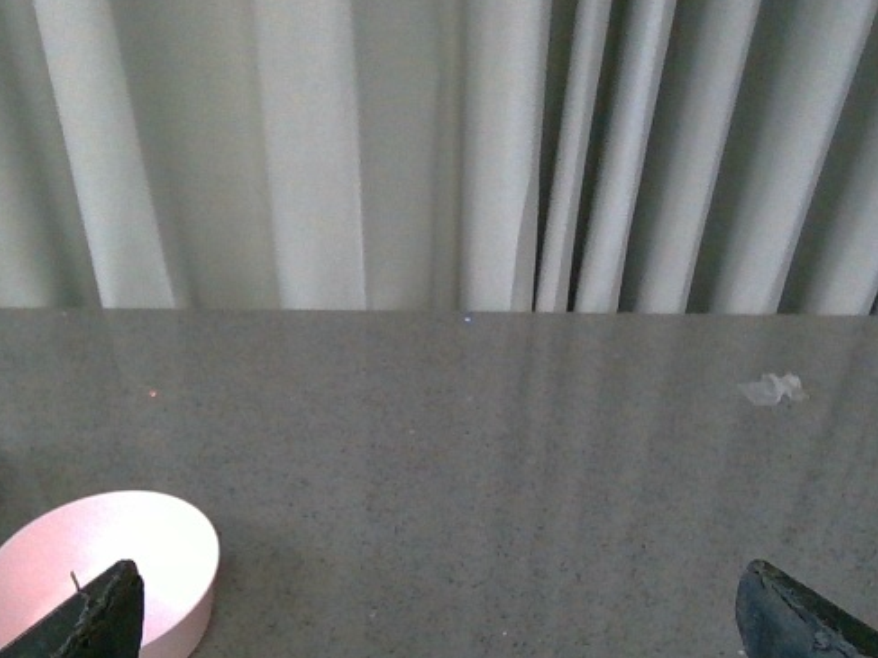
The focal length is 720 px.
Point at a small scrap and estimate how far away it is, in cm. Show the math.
Position in the image: (772, 390)
Opposite edges: (740, 390), (803, 390)
Apparent size = 803 − 740 = 63 px
Actual size ≈ 5.1 cm
Distance = focal length × actual size / apparent size = 720 × 5.1 / 63 = 58.3 cm
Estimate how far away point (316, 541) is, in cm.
43.9
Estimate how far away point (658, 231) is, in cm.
66.1
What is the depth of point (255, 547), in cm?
43.5
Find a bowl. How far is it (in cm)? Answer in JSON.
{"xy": [173, 550], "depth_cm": 40.7}
